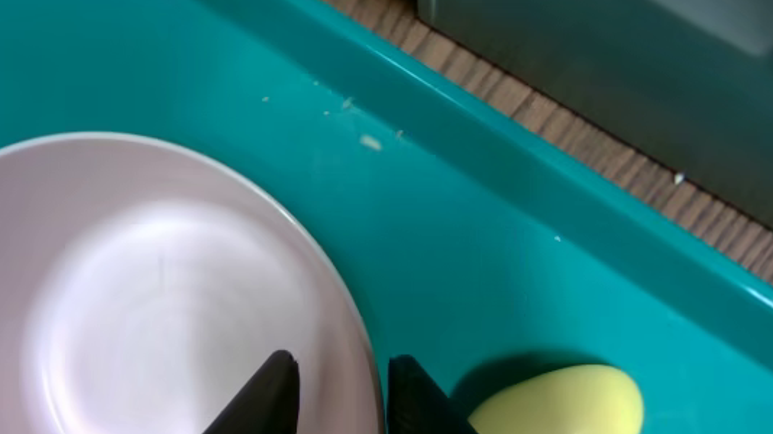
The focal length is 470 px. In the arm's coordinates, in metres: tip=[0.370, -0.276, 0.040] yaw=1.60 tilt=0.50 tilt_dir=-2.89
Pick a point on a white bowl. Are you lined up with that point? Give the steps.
White bowl: at (142, 310)
Where the gripper would land: (352, 348)
Gap right in the picture ~ -0.058 m
Gap up in the picture ~ 0.007 m
Picture right, in the arm's axes = (cos(yaw), sin(yaw)) = (cos(1.60), sin(1.60)) = (-0.029, 1.000)
Picture up, in the arm's axes = (-sin(yaw), cos(yaw)) = (-1.000, -0.029)
Move = gap right * picture right + gap up * picture up = -0.058 * (-0.029, 1.000) + 0.007 * (-1.000, -0.029) = (-0.005, -0.058) m
New position = tip + move = (0.370, -0.276) + (-0.005, -0.058) = (0.365, -0.334) m
Length of the move = sqrt((-0.005)**2 + (-0.058)**2) = 0.058 m
Lined up (within 0.02 m)? 0.058 >= 0.02, so no
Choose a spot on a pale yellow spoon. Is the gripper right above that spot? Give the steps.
Pale yellow spoon: at (560, 410)
Where the gripper would land: (352, 348)
Gap right in the picture ~ 0.054 m
Gap up in the picture ~ -0.019 m
Picture right, in the arm's axes = (cos(yaw), sin(yaw)) = (cos(1.60), sin(1.60)) = (-0.029, 1.000)
Picture up, in the arm's axes = (-sin(yaw), cos(yaw)) = (-1.000, -0.029)
Move = gap right * picture right + gap up * picture up = 0.054 * (-0.029, 1.000) + (-0.019) * (-1.000, -0.029) = (0.017, 0.055) m
New position = tip + move = (0.370, -0.276) + (0.017, 0.055) = (0.387, -0.221) m
Length of the move = sqrt(0.017**2 + 0.055**2) = 0.058 m
Lined up (within 0.02 m)? 0.058 >= 0.02, so no
